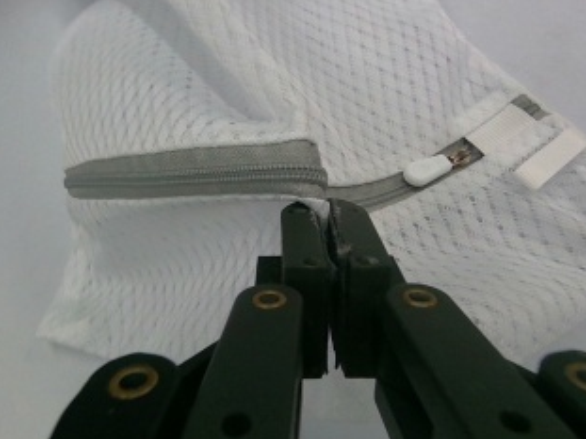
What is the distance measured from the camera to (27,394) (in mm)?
170

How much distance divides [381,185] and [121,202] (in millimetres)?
103

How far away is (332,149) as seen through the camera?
16.7 centimetres

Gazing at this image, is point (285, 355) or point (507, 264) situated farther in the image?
point (507, 264)

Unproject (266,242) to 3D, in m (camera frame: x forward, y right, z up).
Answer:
(0.149, -0.009, -0.008)

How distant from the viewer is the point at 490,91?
0.168m

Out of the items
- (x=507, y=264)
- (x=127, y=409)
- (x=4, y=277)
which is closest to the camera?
(x=127, y=409)

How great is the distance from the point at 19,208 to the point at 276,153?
0.507ft

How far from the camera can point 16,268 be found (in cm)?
19.8

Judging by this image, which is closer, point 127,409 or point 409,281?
point 127,409

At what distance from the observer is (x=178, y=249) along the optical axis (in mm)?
162

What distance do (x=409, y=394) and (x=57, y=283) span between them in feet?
0.581

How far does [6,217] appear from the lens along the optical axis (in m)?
0.213

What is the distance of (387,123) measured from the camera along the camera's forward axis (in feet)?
0.554

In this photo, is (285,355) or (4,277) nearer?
(285,355)

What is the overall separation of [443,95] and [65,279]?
0.611ft

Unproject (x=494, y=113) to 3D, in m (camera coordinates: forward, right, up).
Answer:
(0.164, 0.081, 0.043)

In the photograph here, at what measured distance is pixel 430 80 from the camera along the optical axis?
0.171 m

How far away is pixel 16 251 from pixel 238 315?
0.609ft

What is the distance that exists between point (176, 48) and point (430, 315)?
156 mm

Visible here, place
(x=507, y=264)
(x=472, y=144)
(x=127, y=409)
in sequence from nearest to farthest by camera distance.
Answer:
(x=127, y=409) → (x=507, y=264) → (x=472, y=144)

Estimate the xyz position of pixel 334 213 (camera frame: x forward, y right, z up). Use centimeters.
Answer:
(10.2, 1.0, 0.1)

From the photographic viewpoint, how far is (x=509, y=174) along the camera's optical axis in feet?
0.483
